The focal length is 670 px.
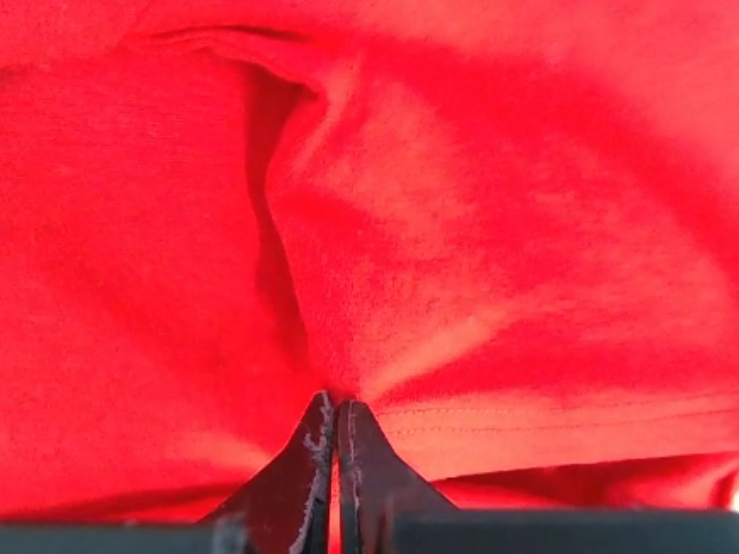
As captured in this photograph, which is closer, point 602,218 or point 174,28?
point 174,28

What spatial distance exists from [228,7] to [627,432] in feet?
0.501

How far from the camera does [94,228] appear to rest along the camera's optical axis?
5.42 inches

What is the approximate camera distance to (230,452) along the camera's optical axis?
0.552 ft

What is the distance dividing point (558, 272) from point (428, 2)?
0.073 m

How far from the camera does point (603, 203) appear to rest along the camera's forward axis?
17.1 cm

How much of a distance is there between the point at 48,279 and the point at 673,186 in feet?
0.497

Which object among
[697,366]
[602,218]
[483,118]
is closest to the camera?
[483,118]

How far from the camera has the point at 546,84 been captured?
153mm

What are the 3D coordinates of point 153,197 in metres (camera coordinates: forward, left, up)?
(0.140, 0.045, 0.016)

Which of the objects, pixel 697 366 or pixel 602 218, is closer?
pixel 602 218

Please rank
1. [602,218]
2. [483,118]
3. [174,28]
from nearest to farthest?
[174,28] → [483,118] → [602,218]

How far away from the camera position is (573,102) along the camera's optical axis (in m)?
0.158

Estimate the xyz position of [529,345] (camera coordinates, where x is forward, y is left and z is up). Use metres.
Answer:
(0.174, -0.041, -0.018)

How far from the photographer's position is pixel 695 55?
16.6 centimetres

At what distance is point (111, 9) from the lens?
4.66 inches

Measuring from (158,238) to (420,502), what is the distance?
0.086m

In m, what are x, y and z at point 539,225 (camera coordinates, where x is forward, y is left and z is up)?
(0.166, -0.042, 0.012)

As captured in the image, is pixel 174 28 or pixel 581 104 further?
pixel 581 104

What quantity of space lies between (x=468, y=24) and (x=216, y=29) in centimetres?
5.1

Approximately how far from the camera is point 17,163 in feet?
0.422

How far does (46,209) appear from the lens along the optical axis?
13.3 centimetres

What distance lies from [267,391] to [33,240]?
6.4 centimetres
